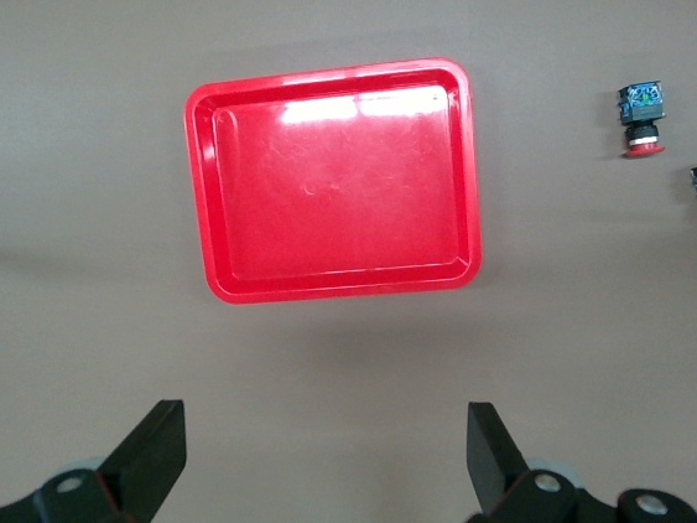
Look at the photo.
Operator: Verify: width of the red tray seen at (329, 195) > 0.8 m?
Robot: no
